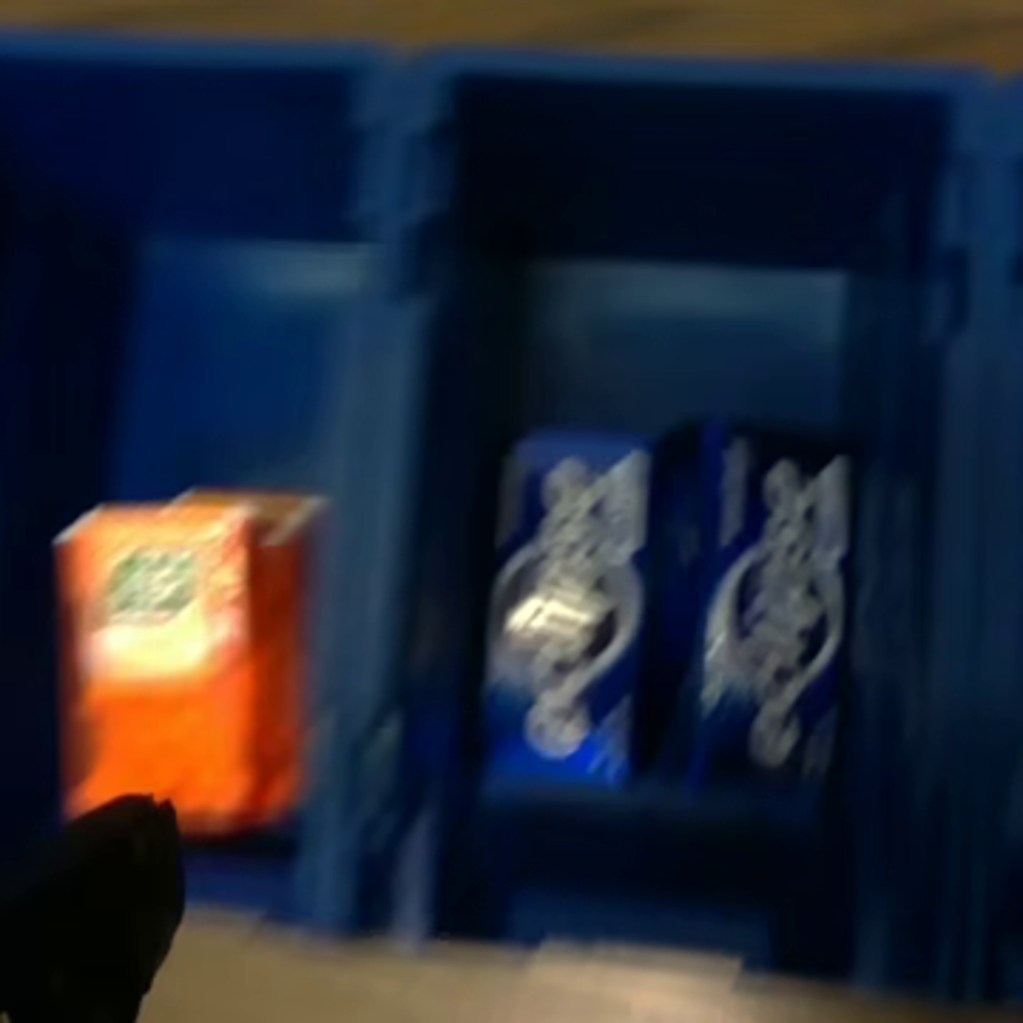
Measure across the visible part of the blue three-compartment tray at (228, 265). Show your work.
Real size ≈ 16.8 cm
Edge pixels: (647, 942), (679, 62)
Size in the image = sqrt((679 - 647)^2 + (942 - 62)^2) = 881 px
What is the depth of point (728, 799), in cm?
22.3
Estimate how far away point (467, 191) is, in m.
0.18
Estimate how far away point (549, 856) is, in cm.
21.2
